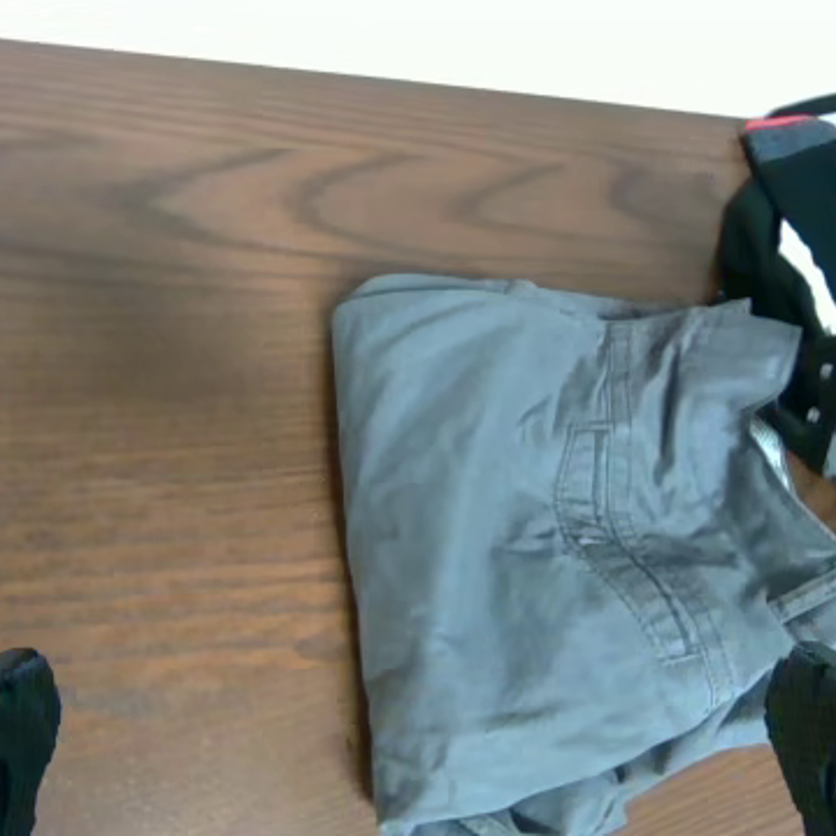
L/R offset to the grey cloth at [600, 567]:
Right 8.6 cm.
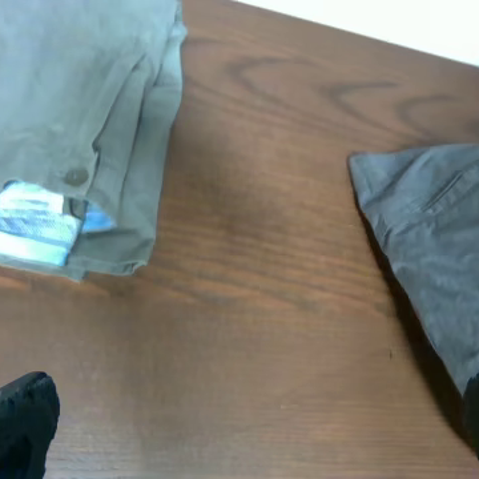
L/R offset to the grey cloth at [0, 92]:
Left 20.9 cm.
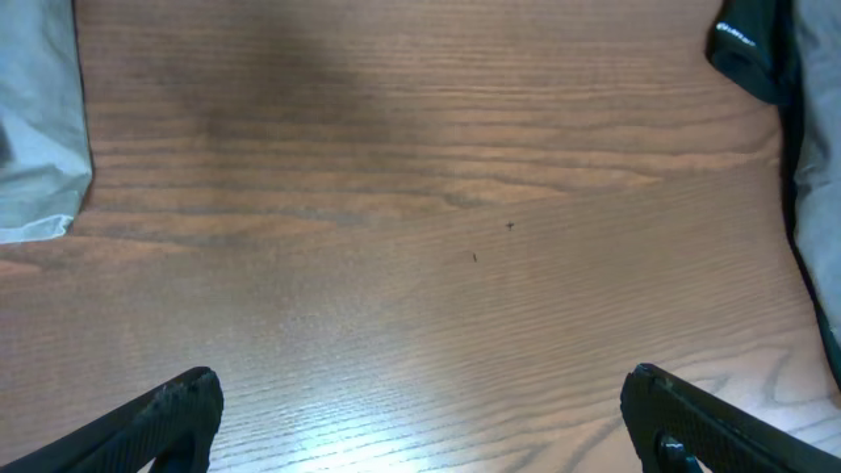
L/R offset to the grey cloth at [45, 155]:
Left 20.3 cm.
